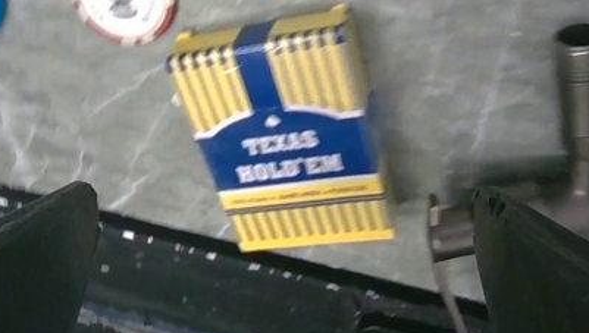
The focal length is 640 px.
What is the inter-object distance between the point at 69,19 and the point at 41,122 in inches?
2.19

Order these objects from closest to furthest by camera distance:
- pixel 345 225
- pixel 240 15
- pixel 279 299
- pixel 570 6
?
pixel 570 6
pixel 240 15
pixel 345 225
pixel 279 299

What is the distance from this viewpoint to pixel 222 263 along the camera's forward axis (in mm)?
310

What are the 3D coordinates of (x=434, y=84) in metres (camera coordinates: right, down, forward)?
(0.052, -0.031, 0.233)

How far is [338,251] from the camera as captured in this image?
0.29m

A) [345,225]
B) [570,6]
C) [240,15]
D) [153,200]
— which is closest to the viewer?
[570,6]

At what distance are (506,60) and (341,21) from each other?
6.2cm

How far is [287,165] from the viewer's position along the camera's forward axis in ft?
0.79

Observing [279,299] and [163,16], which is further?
[279,299]

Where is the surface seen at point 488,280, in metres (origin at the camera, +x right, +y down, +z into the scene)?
(0.041, 0.024, 0.135)

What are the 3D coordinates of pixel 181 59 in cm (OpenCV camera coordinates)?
(-4.0, -3.8, 22.4)

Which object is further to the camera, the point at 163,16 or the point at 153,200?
the point at 153,200

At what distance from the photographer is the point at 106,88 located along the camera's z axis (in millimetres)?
261

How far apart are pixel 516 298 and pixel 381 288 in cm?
18.9

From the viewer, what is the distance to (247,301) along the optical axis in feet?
1.06

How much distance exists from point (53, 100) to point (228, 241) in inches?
3.99

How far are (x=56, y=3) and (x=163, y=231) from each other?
117mm

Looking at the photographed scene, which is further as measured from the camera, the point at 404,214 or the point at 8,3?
the point at 404,214

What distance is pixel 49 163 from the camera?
0.29 m

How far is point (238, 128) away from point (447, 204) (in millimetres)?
94

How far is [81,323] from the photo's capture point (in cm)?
35.0

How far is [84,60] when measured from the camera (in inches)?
10.04

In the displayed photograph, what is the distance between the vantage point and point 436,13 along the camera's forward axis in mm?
217
